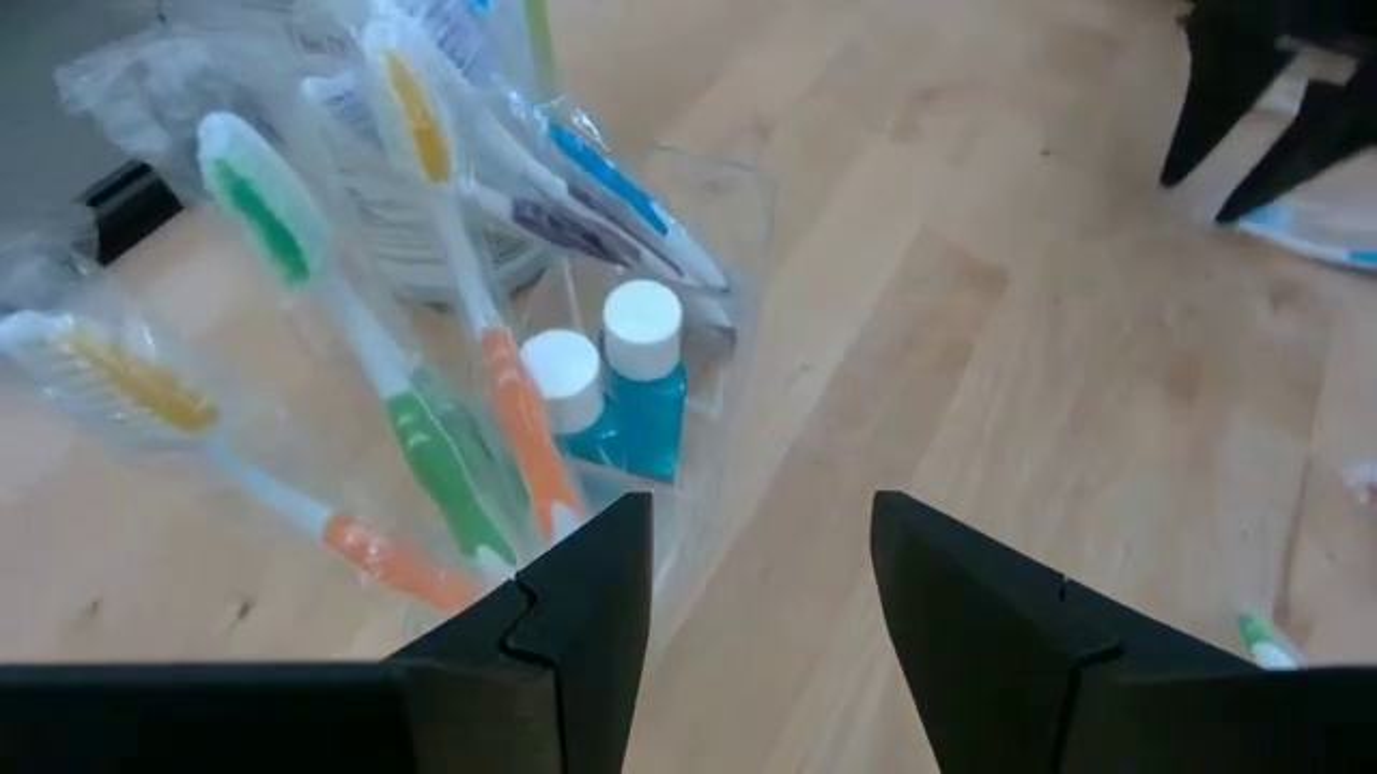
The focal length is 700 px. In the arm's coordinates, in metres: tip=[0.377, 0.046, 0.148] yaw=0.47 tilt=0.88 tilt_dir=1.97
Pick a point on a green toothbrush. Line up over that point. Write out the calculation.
Green toothbrush: at (254, 185)
Going straight down, the gripper lands at: (687, 671)
Gap right in the picture ~ -0.086 m
Gap up in the picture ~ 0.051 m
Picture right, in the arm's axes = (cos(yaw), sin(yaw)) = (cos(0.47), sin(0.47)) = (0.892, 0.453)
Picture up, in the arm's axes = (-sin(yaw), cos(yaw)) = (-0.453, 0.892)
Move = gap right * picture right + gap up * picture up = -0.086 * (0.892, 0.453) + 0.051 * (-0.453, 0.892) = (-0.100, 0.007) m
New position = tip + move = (0.377, 0.046) + (-0.100, 0.007) = (0.277, 0.053) m
Distance to move = sqrt((-0.100)**2 + 0.007**2) = 0.100 m
Already lined up (within 0.02 m)? 0.100 >= 0.02, so no
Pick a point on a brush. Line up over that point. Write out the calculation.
Brush: at (140, 385)
Going straight down, the gripper lands at: (687, 671)
Gap right in the picture ~ -0.101 m
Gap up in the picture ~ 0.019 m
Picture right, in the arm's axes = (cos(yaw), sin(yaw)) = (cos(0.47), sin(0.47)) = (0.892, 0.453)
Picture up, in the arm's axes = (-sin(yaw), cos(yaw)) = (-0.453, 0.892)
Move = gap right * picture right + gap up * picture up = -0.101 * (0.892, 0.453) + 0.019 * (-0.453, 0.892) = (-0.099, -0.029) m
New position = tip + move = (0.377, 0.046) + (-0.099, -0.029) = (0.278, 0.017) m
Distance to move = sqrt((-0.099)**2 + (-0.029)**2) = 0.103 m
Already lined up (within 0.02 m)? 0.103 >= 0.02, so no
